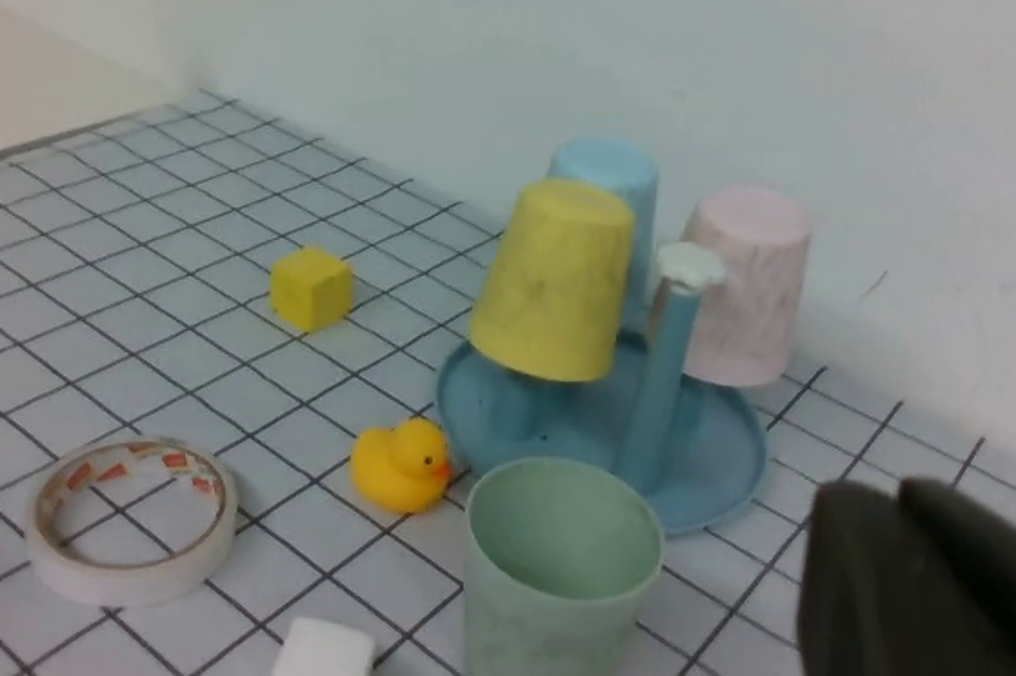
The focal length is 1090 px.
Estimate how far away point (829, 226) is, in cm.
62.3
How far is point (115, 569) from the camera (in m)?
0.433
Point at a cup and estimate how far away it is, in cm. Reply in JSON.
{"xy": [564, 562], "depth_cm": 42.6}
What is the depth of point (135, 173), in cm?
73.3
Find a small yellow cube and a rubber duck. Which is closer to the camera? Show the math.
Small yellow cube: pixel (313, 280), depth ~ 59.4 cm
Rubber duck: pixel (402, 471), depth ~ 49.2 cm
Comparison: 49.2 < 59.4
Closer: rubber duck
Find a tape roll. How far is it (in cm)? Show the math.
Pixel: (91, 584)
Edge pixels: (26, 522), (233, 522)
Size in the image = 233 - 26 = 207 px
True size ~ 8.2 cm
Depth = focal length * true size / size in the image = 1090 * 8.2 / 207 = 43.2 cm
